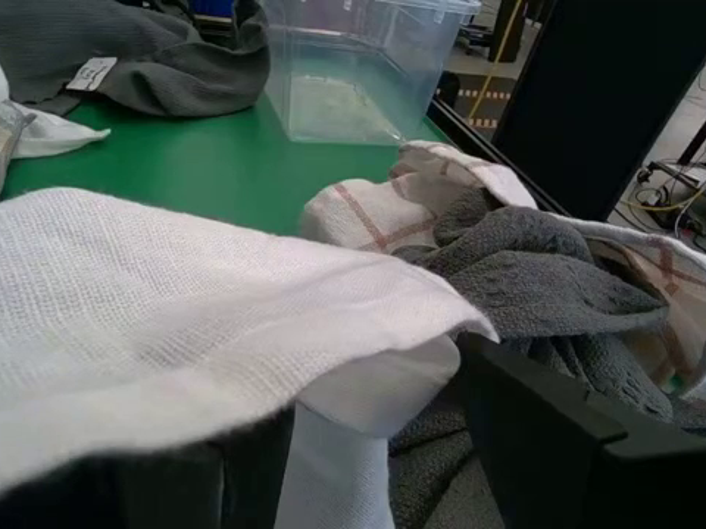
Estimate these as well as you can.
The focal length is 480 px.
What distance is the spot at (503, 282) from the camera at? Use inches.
Roughly 7.4 in.
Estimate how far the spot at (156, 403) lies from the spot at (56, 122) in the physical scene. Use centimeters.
approx 41.4 cm
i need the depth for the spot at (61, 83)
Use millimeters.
About 463 mm from the camera.
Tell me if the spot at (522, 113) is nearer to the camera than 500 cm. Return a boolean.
true
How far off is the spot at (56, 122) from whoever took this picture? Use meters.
I'd estimate 0.385 m.
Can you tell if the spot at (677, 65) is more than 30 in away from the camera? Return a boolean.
true
